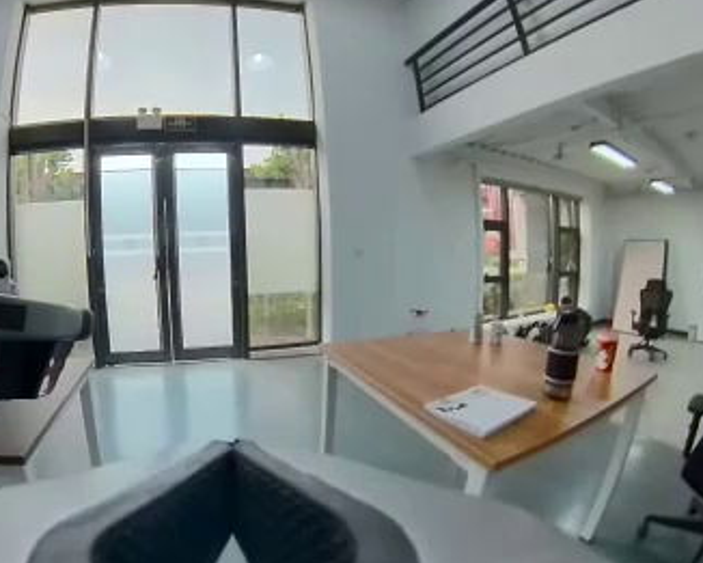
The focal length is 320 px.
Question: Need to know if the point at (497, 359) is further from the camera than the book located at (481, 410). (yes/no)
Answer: Yes.

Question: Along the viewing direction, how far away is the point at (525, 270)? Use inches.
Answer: 232.7 inches.

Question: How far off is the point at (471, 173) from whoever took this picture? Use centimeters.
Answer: 470.0 centimeters.

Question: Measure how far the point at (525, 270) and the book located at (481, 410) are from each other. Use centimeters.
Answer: 575.2 centimeters.

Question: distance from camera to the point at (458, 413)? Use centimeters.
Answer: 86.0 centimeters.

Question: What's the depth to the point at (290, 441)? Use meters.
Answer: 2.167 meters.

